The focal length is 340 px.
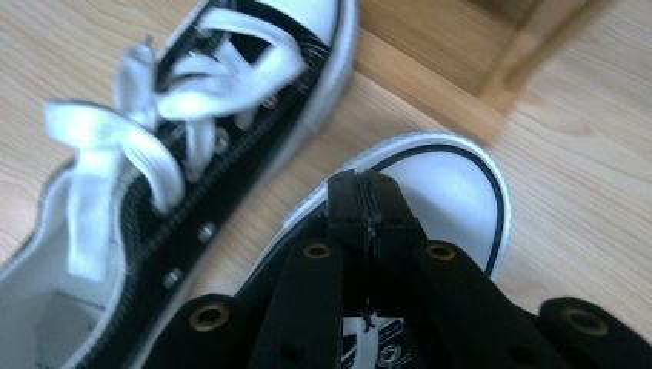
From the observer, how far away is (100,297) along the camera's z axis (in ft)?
0.535

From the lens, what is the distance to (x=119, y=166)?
10.2cm

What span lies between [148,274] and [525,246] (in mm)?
182

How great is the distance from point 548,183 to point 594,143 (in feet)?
0.129

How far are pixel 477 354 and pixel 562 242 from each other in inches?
6.81

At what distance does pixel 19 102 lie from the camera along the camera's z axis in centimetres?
19.3

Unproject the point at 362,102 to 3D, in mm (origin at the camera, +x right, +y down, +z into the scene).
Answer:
(22, -48, 196)

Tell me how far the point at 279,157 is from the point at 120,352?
9.9cm

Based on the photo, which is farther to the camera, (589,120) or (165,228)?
(589,120)

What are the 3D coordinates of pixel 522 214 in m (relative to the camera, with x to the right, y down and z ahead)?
(0.109, 0.017, 0.185)

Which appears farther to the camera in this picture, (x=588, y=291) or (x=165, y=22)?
(x=165, y=22)

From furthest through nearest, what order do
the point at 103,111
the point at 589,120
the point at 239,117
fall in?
the point at 589,120 → the point at 239,117 → the point at 103,111

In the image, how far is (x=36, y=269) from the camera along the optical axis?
0.137m

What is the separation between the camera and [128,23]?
0.674 ft

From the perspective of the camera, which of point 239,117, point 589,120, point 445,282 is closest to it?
point 445,282

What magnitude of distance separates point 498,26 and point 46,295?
0.954 ft

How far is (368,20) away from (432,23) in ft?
0.132

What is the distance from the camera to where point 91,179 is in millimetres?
103

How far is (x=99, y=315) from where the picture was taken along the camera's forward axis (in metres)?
0.164

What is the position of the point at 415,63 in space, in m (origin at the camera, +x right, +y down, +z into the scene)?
(0.053, -0.070, 0.194)

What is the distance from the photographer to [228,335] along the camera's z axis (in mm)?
53

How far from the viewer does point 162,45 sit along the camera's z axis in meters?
0.203

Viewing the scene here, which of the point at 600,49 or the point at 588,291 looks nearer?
the point at 588,291
